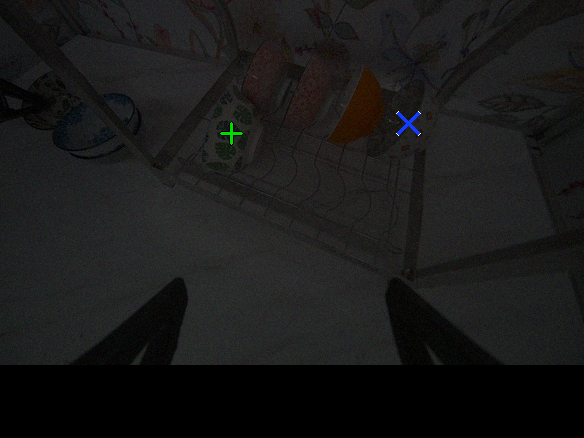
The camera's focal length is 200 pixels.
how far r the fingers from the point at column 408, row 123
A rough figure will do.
The point at column 408, row 123 lies roughly 252 mm from the fingertips.
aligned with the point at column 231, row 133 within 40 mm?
No.
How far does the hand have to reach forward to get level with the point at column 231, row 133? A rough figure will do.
In the gripper's forward direction, the gap from the tips to the point at column 231, row 133 measures 176 mm.
